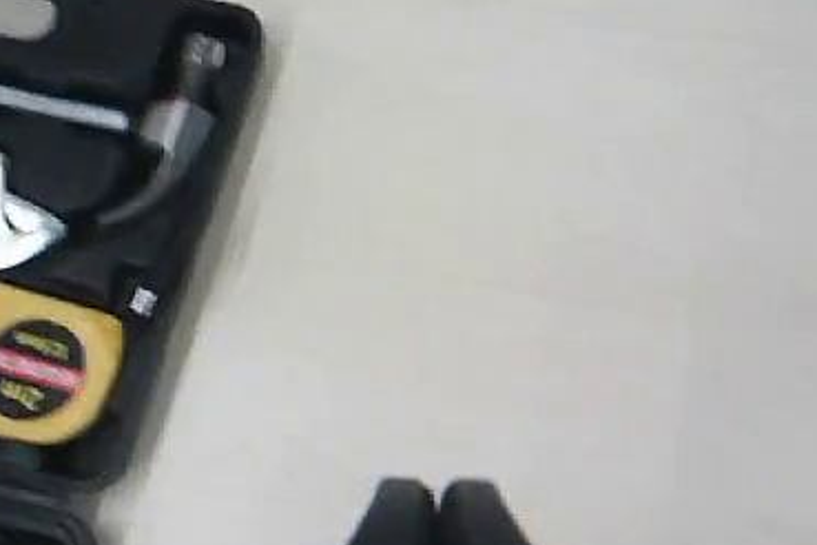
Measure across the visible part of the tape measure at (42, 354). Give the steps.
True size ≈ 5.5 cm
Edge pixels: (18, 439), (58, 299)
Size in pixels = √((58 - 18)² + (439 - 299)²) = 146 px
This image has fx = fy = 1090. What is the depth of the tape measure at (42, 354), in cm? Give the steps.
Depth = focal length × true size / size in pixels = 1090 × 5.5 / 146 = 41.1 cm
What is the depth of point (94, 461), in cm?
41.7
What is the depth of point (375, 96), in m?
0.487
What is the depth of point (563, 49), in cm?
49.5
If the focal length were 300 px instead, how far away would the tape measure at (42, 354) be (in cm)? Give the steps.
Depth = focal length × true size / size in pixels = 300 × 5.5 / 146 = 11.3 cm
